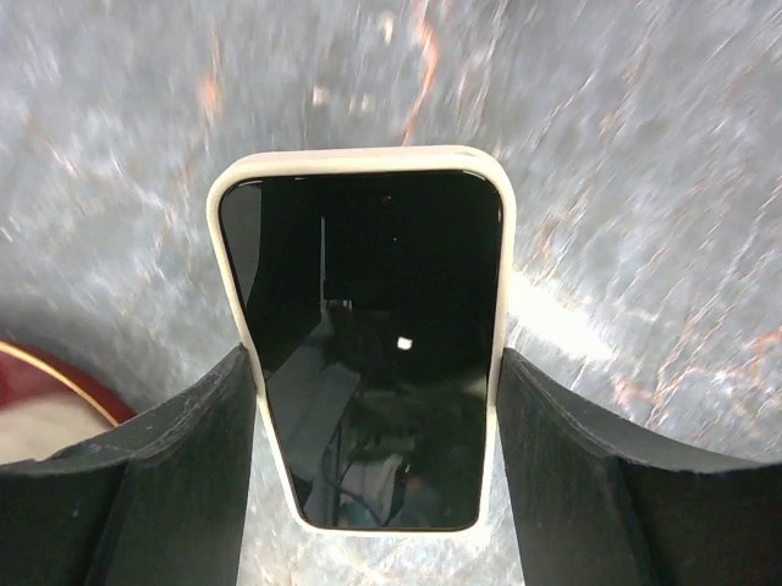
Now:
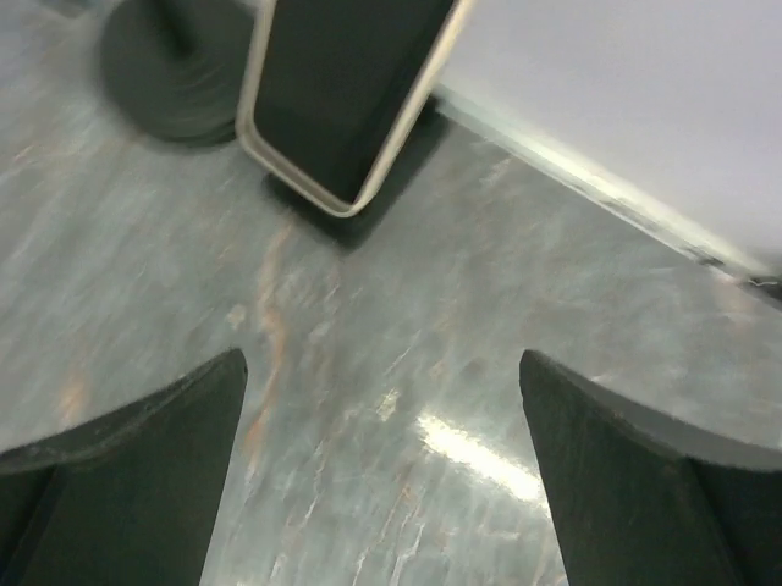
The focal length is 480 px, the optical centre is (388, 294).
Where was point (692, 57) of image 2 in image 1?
out of view
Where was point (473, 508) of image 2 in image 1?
[611, 281]
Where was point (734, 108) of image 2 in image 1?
out of view
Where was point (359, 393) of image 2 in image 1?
[512, 135]
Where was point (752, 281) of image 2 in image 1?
out of view
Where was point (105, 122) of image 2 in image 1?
out of view
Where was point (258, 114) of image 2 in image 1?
out of view
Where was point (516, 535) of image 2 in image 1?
[651, 317]
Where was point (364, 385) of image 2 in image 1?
[519, 127]
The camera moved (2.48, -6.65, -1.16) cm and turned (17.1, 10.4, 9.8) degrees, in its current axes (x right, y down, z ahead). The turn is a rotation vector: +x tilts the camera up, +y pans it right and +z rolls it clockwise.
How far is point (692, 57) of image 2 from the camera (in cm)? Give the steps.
Match in image 1: out of view, so can't triangulate
Depth by eye ≈ 25.2 cm
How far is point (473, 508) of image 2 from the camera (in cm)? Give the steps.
Match in image 1: (611, 281)
Lens distortion: small
Corrected for the turn = (611, 281) rotated by (-17.1, -10.4, -9.8) degrees = (523, 393)
Parallax in y = 393 − 508 = -115 px
Pixels from centre = 393 − 294 = 99 px
Depth = (focal length × move down − pixels from centre × move ahead) / parallax = (480 × (-6.65) − 99 × (-1.16)) / (-115) = (-3192 − (-114.84)) / (-115) = -3077.16 / (-115) = 26.8 cm
